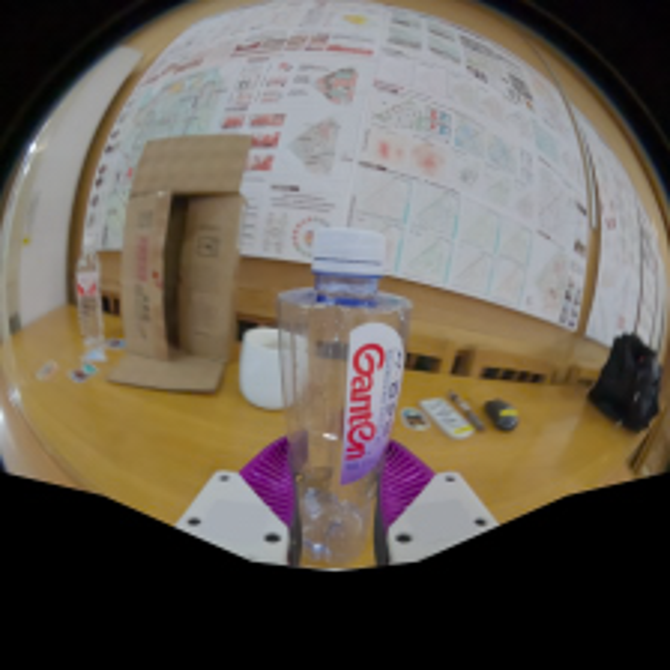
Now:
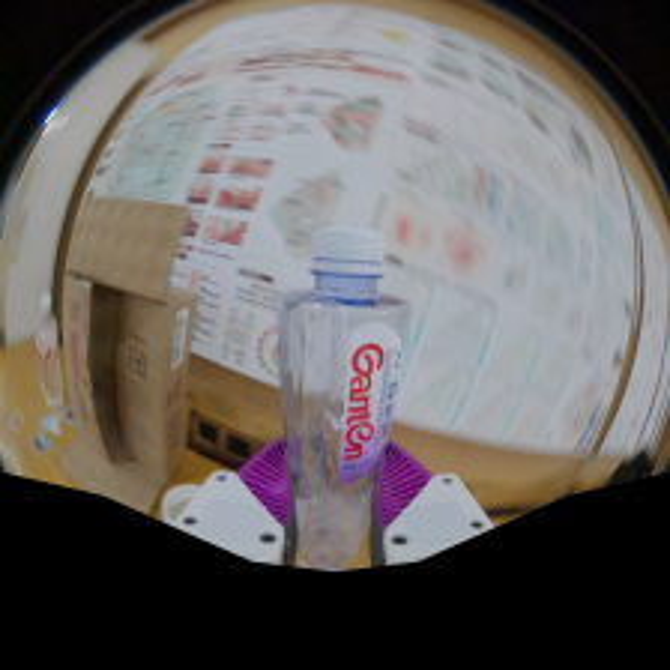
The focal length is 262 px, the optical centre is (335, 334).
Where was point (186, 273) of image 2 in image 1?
hidden
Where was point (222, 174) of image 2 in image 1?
[245, 127]
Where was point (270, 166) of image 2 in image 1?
[283, 117]
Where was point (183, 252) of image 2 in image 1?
hidden
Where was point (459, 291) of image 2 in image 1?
[429, 185]
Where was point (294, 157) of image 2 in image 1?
[300, 111]
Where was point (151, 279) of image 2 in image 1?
[227, 179]
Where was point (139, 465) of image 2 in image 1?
[197, 355]
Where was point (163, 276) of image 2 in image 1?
[237, 176]
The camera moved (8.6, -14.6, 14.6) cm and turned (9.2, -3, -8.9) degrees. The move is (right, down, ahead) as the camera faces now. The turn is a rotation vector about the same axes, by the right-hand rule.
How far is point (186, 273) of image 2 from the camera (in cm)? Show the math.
Match in image 1: hidden, so can't triangulate
Estimated depth ≈ 39.5 cm
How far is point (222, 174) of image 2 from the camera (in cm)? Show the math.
Match in image 1: (245, 127)
Lens distortion: too large to triangulate
Estimated depth ≈ 36.5 cm
